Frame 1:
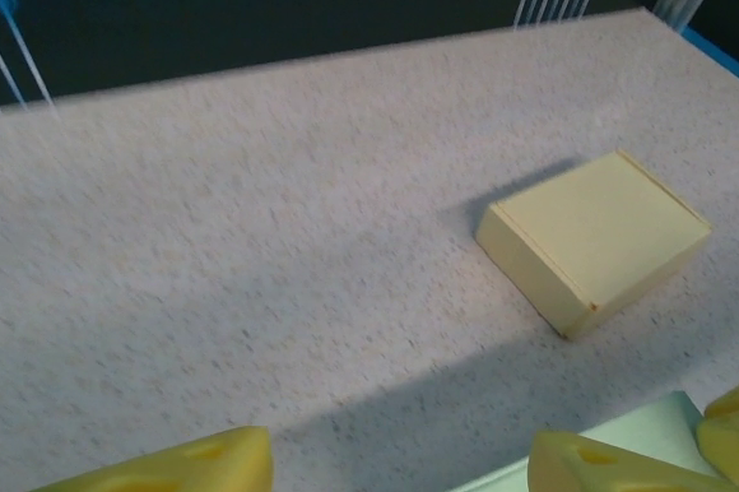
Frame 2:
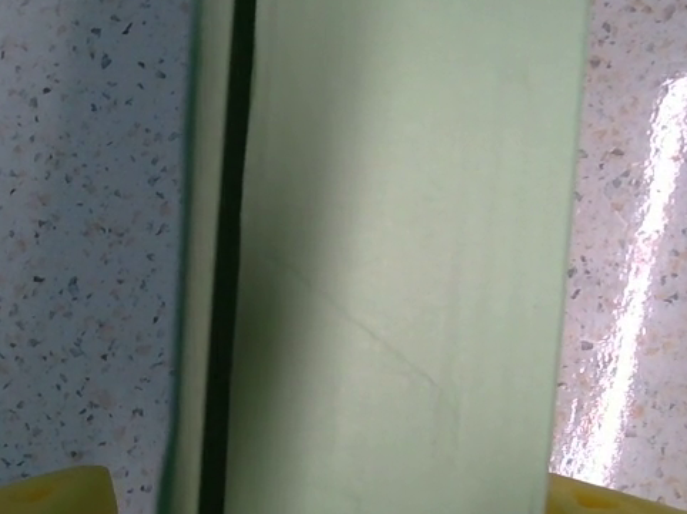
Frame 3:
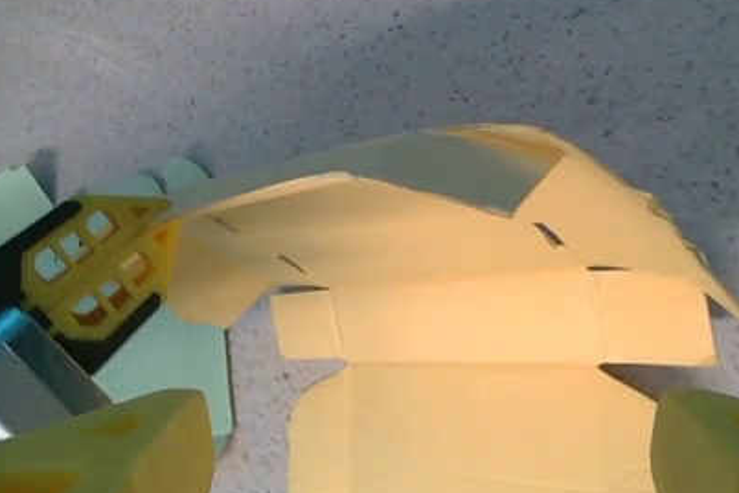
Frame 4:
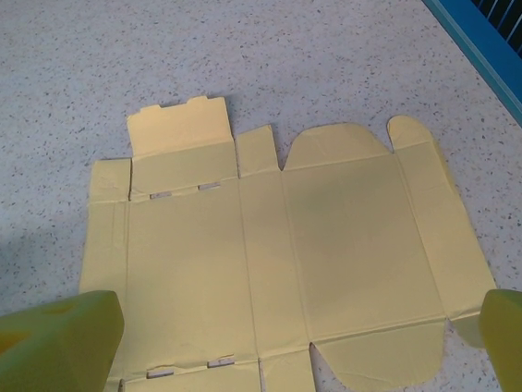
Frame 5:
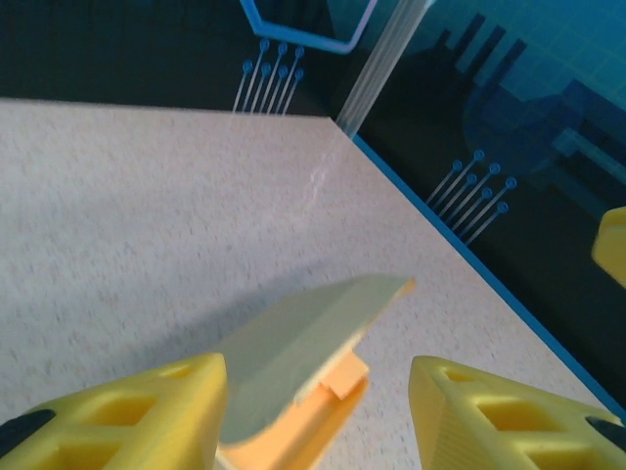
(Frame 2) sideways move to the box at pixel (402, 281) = right by 0.4 inches
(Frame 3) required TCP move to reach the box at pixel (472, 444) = right by 0.8 inches, down by 7.2 inches and forward by 6.3 inches
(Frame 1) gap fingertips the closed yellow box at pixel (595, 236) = 12.1 inches
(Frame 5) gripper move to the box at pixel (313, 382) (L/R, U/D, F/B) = left by 0.1 inches, down by 3.3 inches and forward by 2.8 inches
